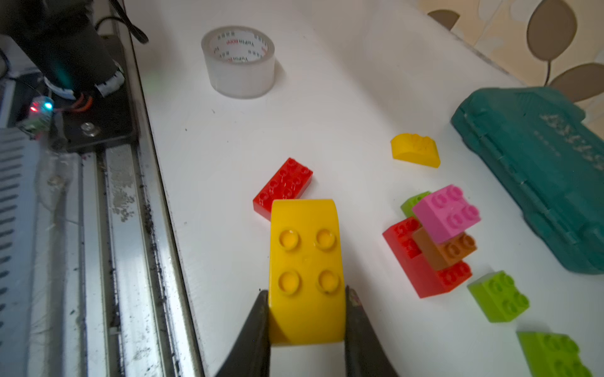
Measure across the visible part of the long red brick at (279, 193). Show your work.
True span ≈ 6.5 cm
Edges: (261, 215), (304, 166)
Span in the image = √((304 − 261)² + (215 − 166)²) = 65 px
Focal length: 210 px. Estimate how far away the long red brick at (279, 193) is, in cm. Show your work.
Depth = focal length × true span / span in the image = 210 × 6.5 / 65 = 21.0 cm
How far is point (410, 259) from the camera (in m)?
0.194
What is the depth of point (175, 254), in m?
0.182
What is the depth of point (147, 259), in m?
0.176
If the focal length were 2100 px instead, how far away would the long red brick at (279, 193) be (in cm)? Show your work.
Depth = focal length × true span / span in the image = 2100 × 6.5 / 65 = 210.0 cm
